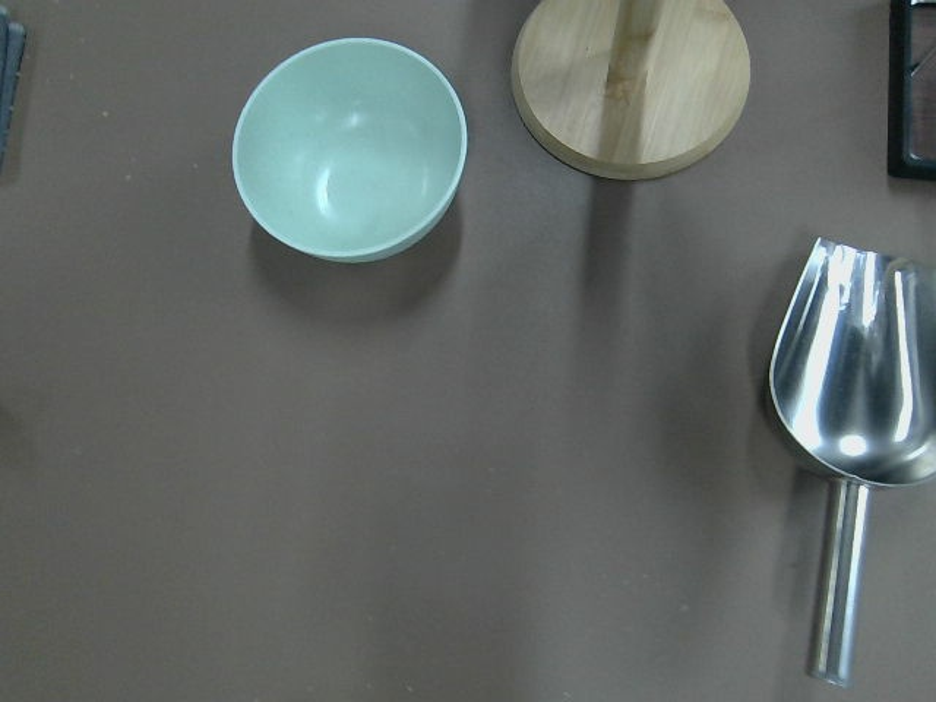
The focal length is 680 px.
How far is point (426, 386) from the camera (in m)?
0.403
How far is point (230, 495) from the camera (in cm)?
39.8
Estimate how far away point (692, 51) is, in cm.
42.6
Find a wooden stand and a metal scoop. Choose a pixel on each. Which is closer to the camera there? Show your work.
Wooden stand: at (631, 73), depth ≈ 42.3 cm
Metal scoop: at (856, 380), depth ≈ 36.3 cm
Depths: 36.3 < 42.3
Closer to the camera: metal scoop
